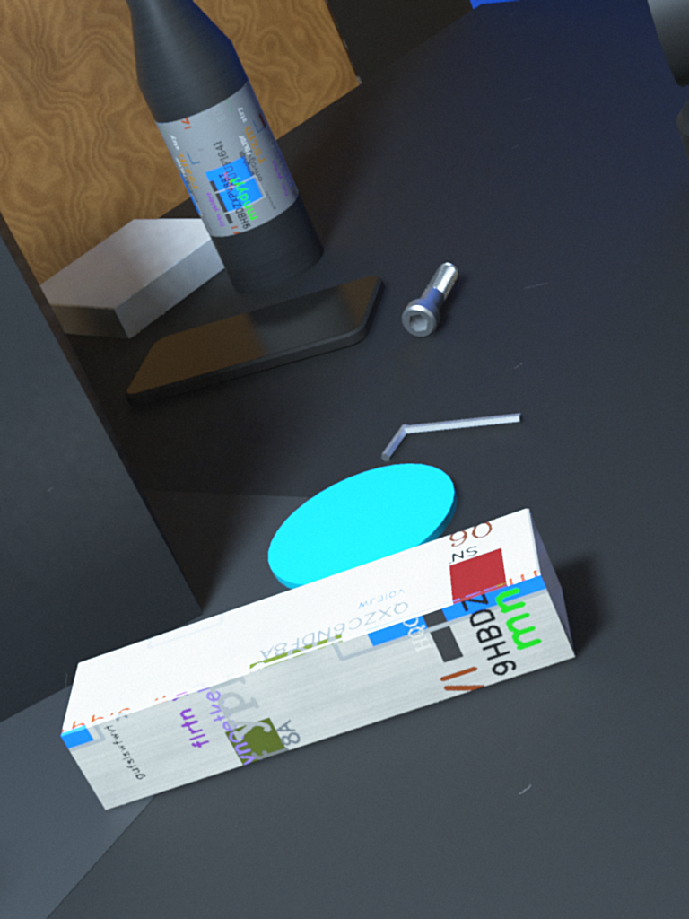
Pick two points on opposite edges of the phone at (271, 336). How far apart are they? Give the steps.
Physical size: about 14.8 cm
Edges: (134, 378), (378, 305)
Size in the image = sqrt((378 - 134)^2 + (378 - 305)^2) = 255 px
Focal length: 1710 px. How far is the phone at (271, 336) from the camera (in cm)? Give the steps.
Depth = focal length * physical size / size in the image = 1710 * 14.8 / 255 = 99.2 cm
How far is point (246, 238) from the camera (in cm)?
101.0
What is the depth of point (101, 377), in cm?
101.3
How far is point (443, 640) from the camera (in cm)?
59.5
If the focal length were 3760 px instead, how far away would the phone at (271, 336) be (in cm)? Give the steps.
Depth = focal length * physical size / size in the image = 3760 * 14.8 / 255 = 218.2 cm
